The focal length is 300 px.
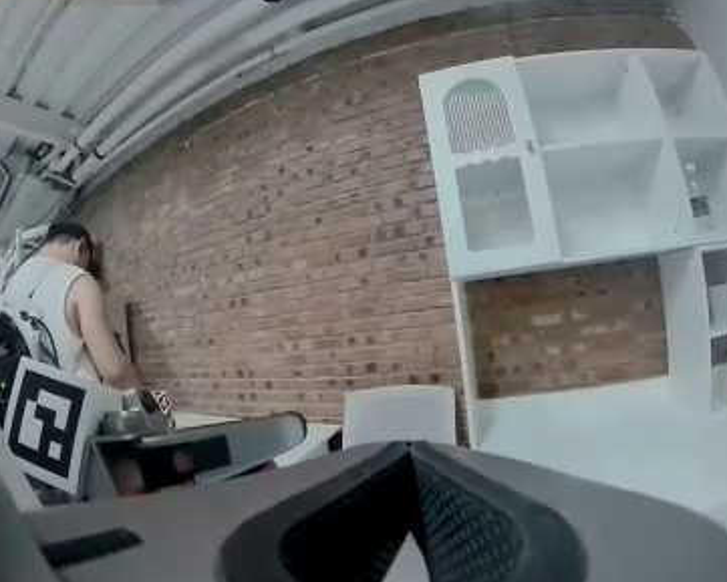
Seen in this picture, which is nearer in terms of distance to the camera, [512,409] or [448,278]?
[512,409]

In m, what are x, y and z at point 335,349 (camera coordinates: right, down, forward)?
(-0.118, 0.240, 1.260)

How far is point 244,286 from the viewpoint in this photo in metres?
1.454

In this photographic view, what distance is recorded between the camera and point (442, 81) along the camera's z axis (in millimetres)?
796

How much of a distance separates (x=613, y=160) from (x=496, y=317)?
653 mm

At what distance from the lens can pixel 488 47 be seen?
1.035m

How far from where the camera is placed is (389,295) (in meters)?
1.174

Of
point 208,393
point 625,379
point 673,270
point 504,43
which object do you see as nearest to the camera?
point 673,270

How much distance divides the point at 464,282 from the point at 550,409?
20.83 inches

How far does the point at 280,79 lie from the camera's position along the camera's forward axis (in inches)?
56.24

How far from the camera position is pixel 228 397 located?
4.923 feet

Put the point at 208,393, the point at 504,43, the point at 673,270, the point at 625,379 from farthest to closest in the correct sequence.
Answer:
the point at 208,393 > the point at 504,43 > the point at 625,379 > the point at 673,270

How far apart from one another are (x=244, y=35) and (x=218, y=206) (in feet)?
2.782

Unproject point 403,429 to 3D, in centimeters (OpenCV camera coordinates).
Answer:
(13.8, 50.9, 105.4)

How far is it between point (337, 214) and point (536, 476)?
1.265 m

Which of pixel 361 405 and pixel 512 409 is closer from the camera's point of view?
pixel 512 409

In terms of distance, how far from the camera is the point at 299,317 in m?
1.330

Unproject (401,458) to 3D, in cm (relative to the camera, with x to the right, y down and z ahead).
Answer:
(1.2, 5.6, 9.4)

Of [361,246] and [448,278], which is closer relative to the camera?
[448,278]

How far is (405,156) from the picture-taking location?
45.78 inches

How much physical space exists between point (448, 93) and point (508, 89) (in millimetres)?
176

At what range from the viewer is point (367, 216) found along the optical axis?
1.217 meters

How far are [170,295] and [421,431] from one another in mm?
1565
